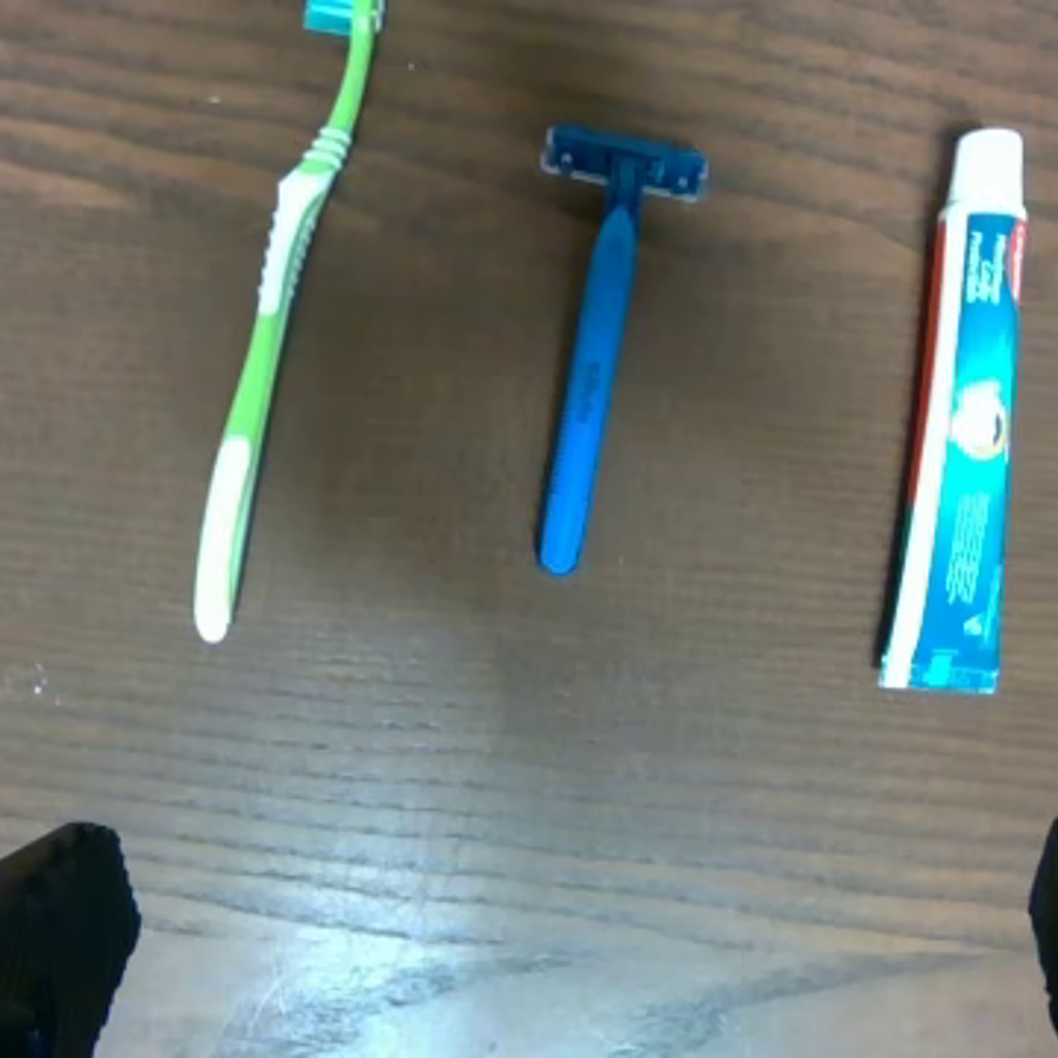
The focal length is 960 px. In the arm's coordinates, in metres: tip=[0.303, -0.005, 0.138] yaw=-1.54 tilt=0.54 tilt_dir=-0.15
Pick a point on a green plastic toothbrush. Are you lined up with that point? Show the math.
Green plastic toothbrush: pixel (236, 489)
Spot straight below the gripper: (493, 710)
Error right in the image ≈ -0.063 m
Error up in the image ≈ 0.053 m
Image right, in the arm's axes = (cos(yaw), sin(yaw)) = (cos(-1.54), sin(-1.54)) = (0.031, -1.000)
Image up, in the arm's axes = (-sin(yaw), cos(yaw)) = (1.000, 0.031)
Move = error right × image right + error up × image up = -0.063 × (0.031, -1.000) + 0.053 × (1.000, 0.031) = (0.051, 0.065) m
New position = tip + move = (0.303, -0.005) + (0.051, 0.065) = (0.354, 0.060) m
Length of the move = √(0.051² + 0.065²) = 0.083 m
Lined up (within 0.02 m)? 0.083 ≥ 0.02, so no
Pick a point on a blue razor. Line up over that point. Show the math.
Blue razor: pixel (606, 160)
Spot straight below the gripper: (493, 710)
Error right in the image ≈ 0.026 m
Error up in the image ≈ 0.139 m
Image right, in the arm's axes = (cos(yaw), sin(yaw)) = (cos(-1.54), sin(-1.54)) = (0.031, -1.000)
Image up, in the arm's axes = (-sin(yaw), cos(yaw)) = (1.000, 0.031)
Move = error right × image right + error up × image up = 0.026 × (0.031, -1.000) + 0.139 × (1.000, 0.031) = (0.140, -0.022) m
New position = tip + move = (0.303, -0.005) + (0.140, -0.022) = (0.443, -0.027) m
Length of the move = √(0.140² + (-0.022)²) = 0.142 m
Already lined up (within 0.02 m)? 0.142 ≥ 0.02, so no
